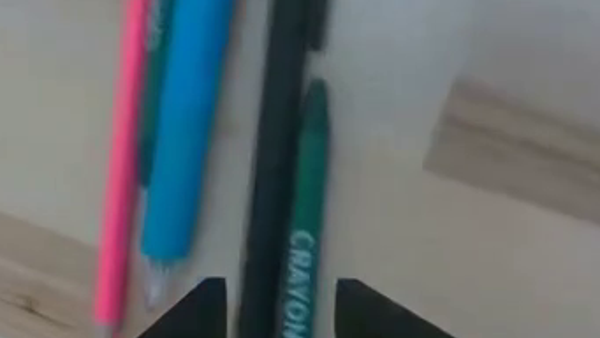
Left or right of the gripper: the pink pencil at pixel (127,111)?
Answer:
Easy: left.
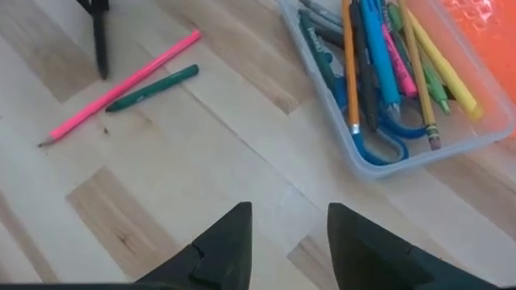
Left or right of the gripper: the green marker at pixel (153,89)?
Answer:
Easy: left.
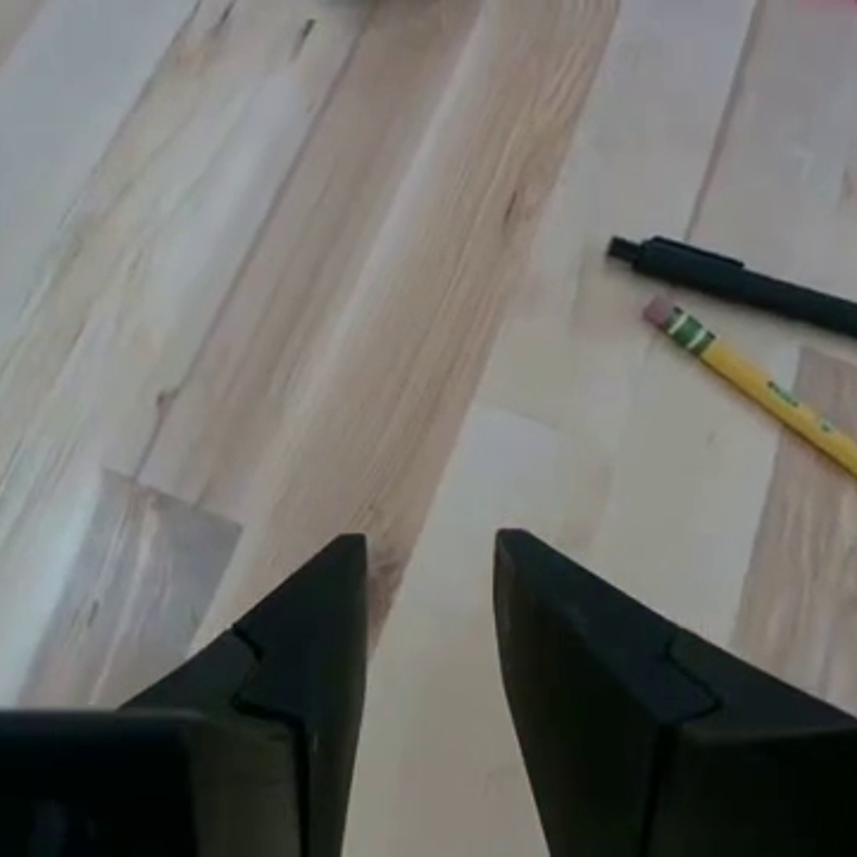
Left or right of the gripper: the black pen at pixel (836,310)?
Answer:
Easy: right.
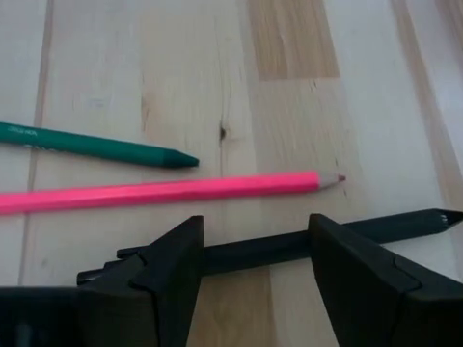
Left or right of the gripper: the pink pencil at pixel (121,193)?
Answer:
Easy: left.
